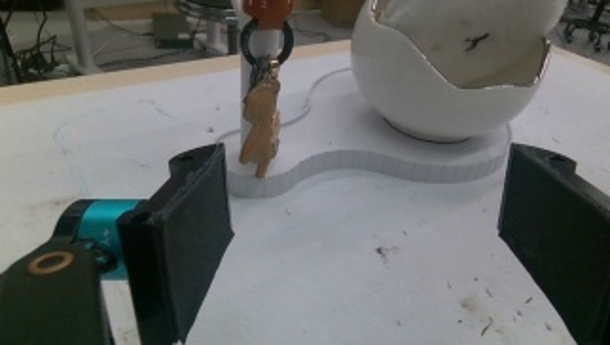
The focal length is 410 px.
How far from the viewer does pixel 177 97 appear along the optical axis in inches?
13.31

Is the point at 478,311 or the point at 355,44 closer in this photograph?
the point at 478,311

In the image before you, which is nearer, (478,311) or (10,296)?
(10,296)

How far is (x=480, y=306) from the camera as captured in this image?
197 mm

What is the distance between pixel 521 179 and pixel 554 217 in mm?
14

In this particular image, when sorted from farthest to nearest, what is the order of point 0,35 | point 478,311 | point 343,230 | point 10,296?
point 0,35 → point 343,230 → point 478,311 → point 10,296

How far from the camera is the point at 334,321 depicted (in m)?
0.184

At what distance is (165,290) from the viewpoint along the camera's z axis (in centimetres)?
7.4

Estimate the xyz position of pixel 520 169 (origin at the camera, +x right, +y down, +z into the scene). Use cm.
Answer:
(5.2, -0.1, 9.7)

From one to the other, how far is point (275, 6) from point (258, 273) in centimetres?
13.2

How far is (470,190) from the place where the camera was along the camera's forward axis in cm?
27.5

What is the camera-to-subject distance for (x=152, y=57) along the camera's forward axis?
190.5 centimetres

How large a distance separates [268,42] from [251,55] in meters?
0.012

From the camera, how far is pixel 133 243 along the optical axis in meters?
0.073

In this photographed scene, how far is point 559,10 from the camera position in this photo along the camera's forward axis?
25.6 cm

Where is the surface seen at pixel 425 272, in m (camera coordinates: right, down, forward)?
(0.063, 0.052, 0.212)

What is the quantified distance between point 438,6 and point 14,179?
0.266 meters
